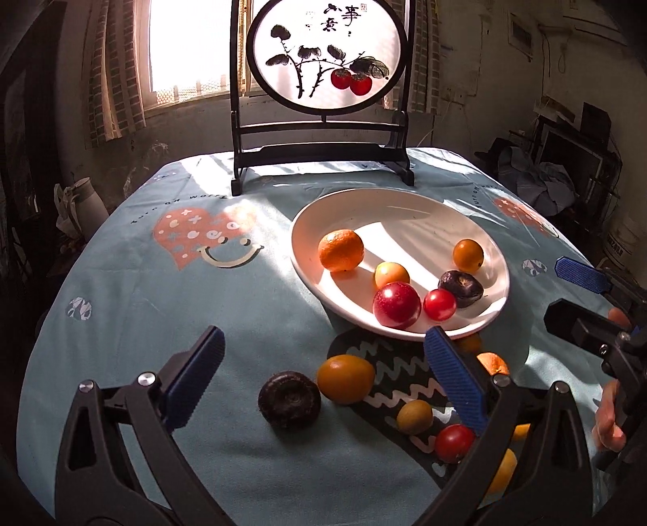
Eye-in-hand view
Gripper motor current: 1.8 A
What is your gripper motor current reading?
1.8 A
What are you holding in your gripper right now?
Nothing; the jaws are open.
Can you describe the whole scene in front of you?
I see a table with a blue patterned cloth, with fruit-like items in red, orange, yellow and dark colors on and around a white plate. A round decorative screen on a black stand is at the back, in front of a bright window. Another gripper, with a hand on it, is at the right edge.
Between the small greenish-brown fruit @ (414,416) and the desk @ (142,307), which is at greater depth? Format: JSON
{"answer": "desk"}
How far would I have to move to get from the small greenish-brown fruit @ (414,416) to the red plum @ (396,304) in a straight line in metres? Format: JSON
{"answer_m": 0.088}
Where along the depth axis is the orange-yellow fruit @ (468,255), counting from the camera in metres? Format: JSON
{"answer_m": 0.245}
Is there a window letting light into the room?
Yes, there is a bright window at the back of the room.
